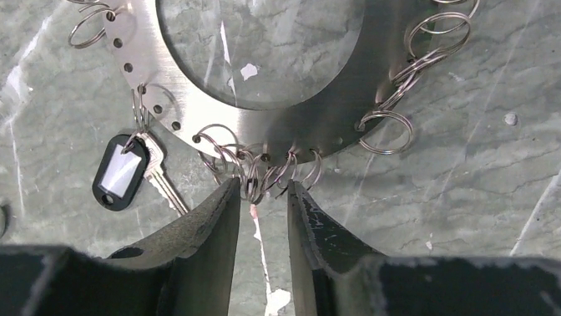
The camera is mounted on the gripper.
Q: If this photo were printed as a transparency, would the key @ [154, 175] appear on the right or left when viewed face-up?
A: left
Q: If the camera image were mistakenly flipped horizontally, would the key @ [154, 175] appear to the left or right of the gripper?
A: right
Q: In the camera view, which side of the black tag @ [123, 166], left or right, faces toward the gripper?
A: right
